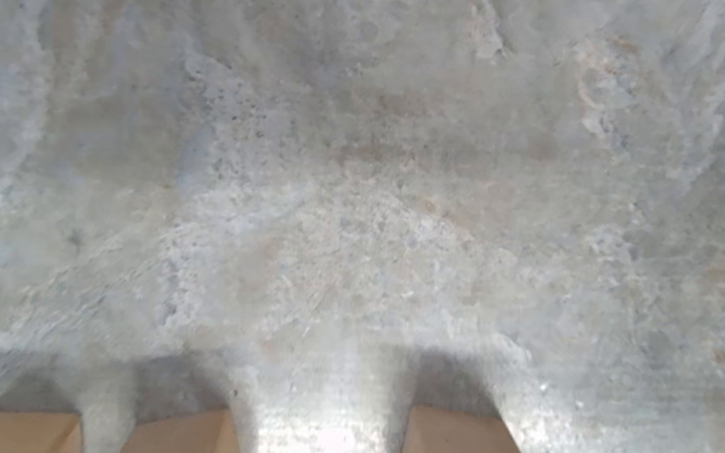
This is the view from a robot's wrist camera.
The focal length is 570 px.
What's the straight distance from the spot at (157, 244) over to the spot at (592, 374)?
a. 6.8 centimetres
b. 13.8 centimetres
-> b.
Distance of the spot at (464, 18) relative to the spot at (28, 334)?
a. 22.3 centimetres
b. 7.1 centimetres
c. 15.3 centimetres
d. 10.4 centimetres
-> c.
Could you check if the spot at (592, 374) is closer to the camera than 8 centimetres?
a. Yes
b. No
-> b.
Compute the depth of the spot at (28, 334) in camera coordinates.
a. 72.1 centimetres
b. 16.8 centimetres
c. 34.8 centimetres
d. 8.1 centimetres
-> b.
